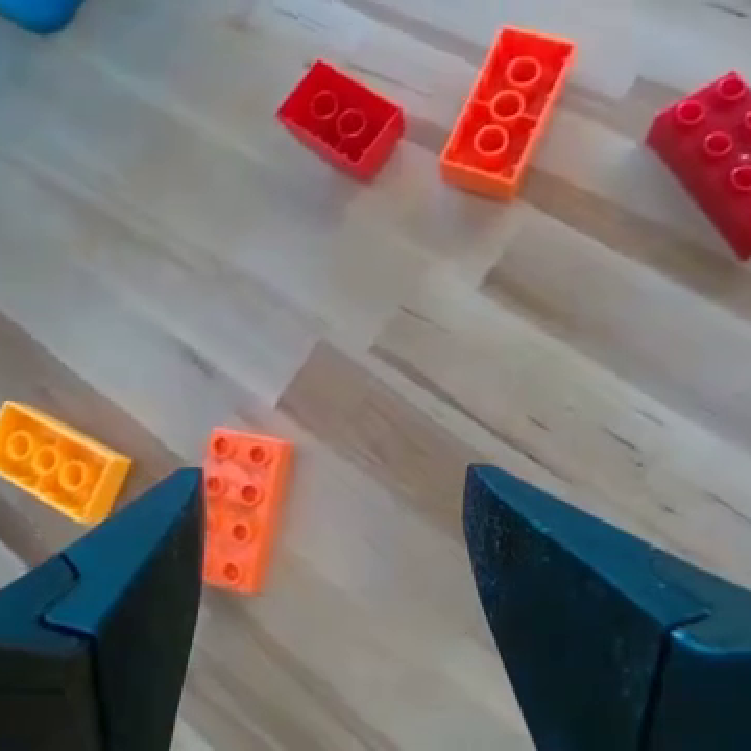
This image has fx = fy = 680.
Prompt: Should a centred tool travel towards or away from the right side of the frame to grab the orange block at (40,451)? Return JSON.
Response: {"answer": "away from"}

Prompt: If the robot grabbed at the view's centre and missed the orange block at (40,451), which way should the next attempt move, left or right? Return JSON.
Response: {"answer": "left"}

